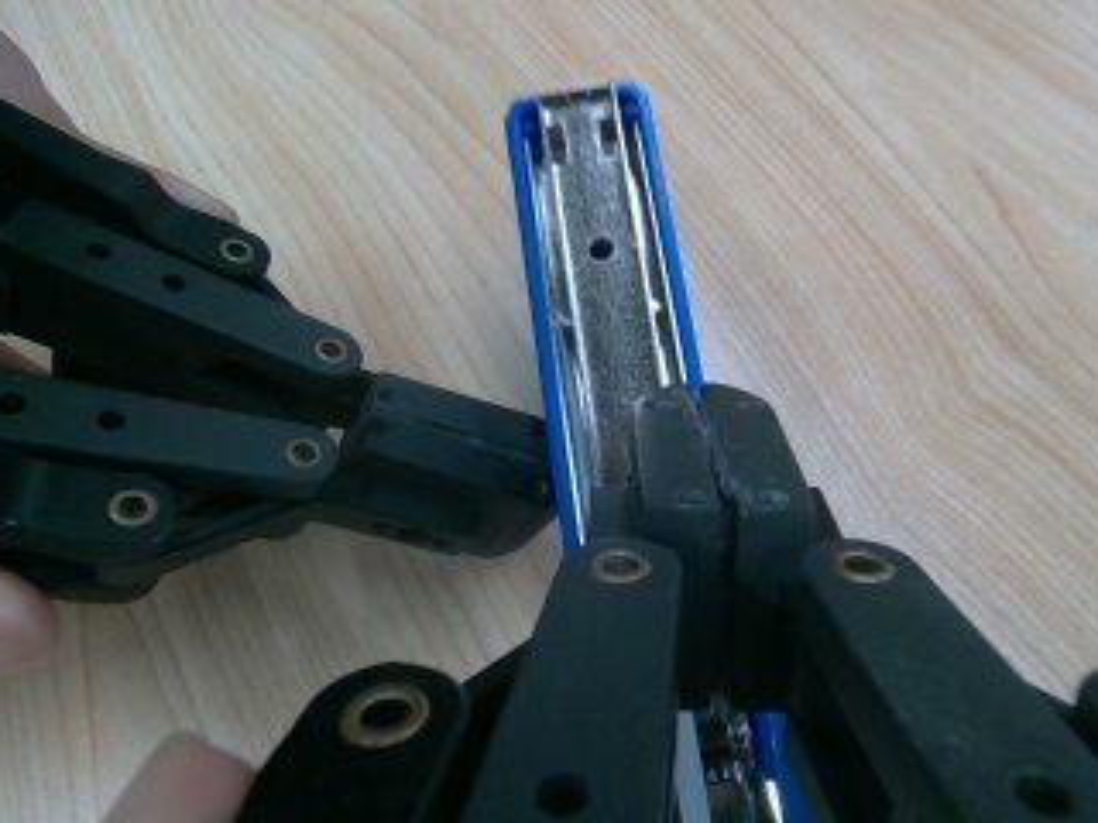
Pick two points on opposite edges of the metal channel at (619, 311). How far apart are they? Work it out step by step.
Physical span ≈ 1.6 cm
Edges: (550, 320), (673, 305)
Apparent span = √((673 - 550)² + (320 - 305)²) = 124 px
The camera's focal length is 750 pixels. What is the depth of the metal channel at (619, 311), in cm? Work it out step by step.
Depth = focal length · physical span / apparent span = 750 · 1.6 / 124 = 9.7 cm
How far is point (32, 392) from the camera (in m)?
0.09
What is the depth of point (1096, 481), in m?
0.15
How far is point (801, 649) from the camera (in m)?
0.07
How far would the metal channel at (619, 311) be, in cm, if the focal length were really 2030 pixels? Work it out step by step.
Depth = focal length · physical span / apparent span = 2030 · 1.6 / 124 = 26.2 cm
